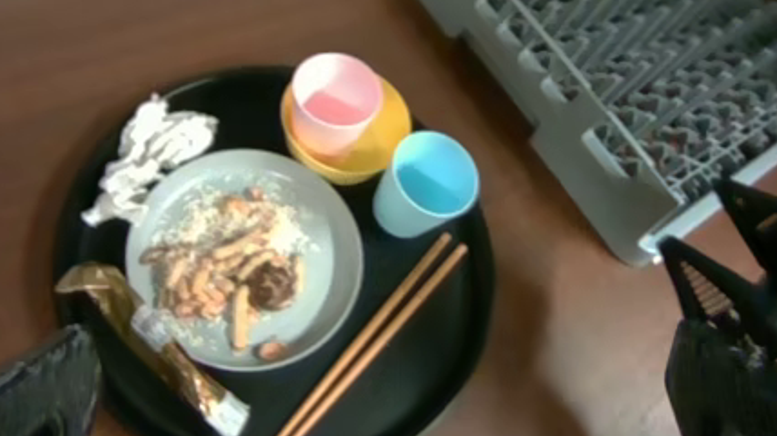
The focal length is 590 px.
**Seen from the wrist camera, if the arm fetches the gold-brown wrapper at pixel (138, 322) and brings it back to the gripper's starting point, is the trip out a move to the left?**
Yes.

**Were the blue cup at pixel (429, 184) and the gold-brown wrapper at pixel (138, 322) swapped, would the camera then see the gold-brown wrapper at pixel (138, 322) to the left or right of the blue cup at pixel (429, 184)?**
Right.

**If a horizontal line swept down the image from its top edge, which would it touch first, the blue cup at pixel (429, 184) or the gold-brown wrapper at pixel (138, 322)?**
The blue cup.

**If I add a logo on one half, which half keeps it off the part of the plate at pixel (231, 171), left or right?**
Right.

